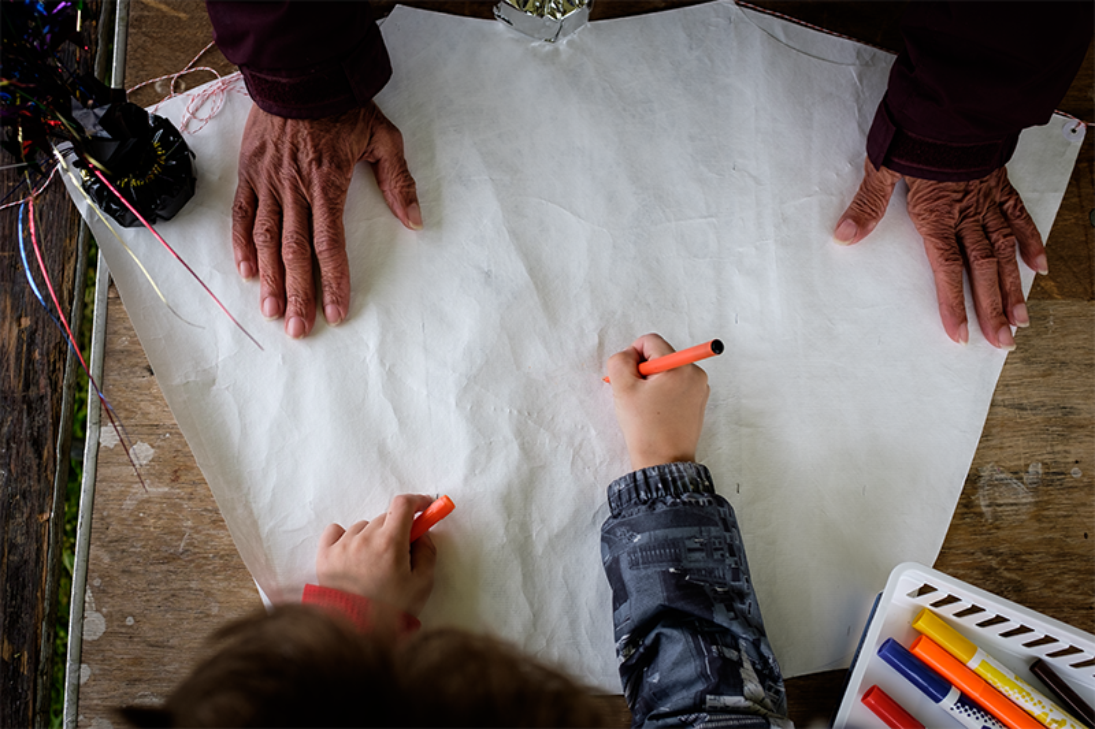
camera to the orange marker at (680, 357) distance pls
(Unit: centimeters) Around 66.2 centimeters
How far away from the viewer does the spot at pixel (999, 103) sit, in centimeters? Around 67.3 centimeters
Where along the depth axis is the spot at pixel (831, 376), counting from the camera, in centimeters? Around 74.1 centimeters
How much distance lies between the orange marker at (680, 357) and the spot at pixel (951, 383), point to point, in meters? Around 0.267 meters
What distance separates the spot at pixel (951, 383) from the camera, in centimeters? Around 74.7 centimeters
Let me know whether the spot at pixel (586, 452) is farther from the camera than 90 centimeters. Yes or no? No
